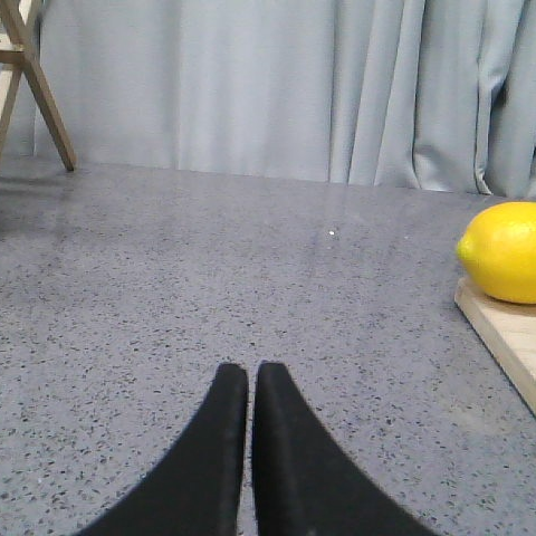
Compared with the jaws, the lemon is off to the right.
